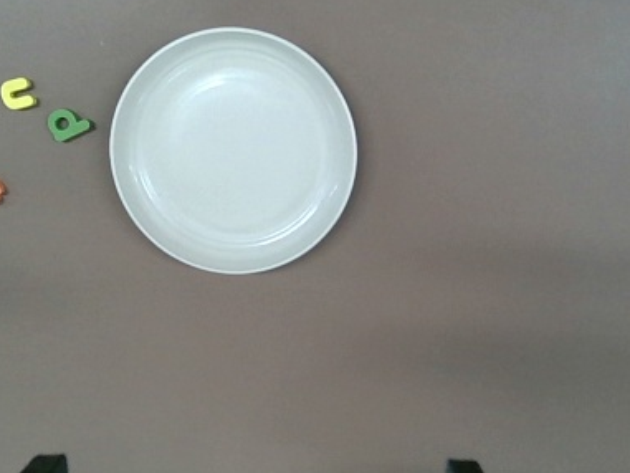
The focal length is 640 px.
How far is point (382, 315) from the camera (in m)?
0.571
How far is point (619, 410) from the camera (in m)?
0.594
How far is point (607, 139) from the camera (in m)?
0.536
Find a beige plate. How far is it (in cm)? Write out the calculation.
Position in the image: (233, 151)
Edges: (109, 152), (357, 152)
Span in pixels = 357 - 109 = 248 px
True span: about 20.1 cm
Depth = focal length * true span / span in pixels = 640 * 20.1 / 248 = 51.9 cm
